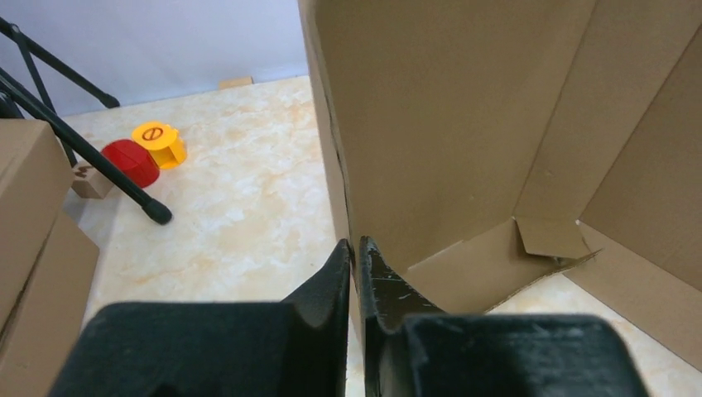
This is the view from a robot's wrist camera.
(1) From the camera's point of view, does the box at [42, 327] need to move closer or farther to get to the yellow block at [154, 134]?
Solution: farther
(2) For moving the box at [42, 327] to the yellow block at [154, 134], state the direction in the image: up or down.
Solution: up
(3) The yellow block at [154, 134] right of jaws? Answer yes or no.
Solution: no
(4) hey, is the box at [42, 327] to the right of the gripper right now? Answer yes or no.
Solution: no
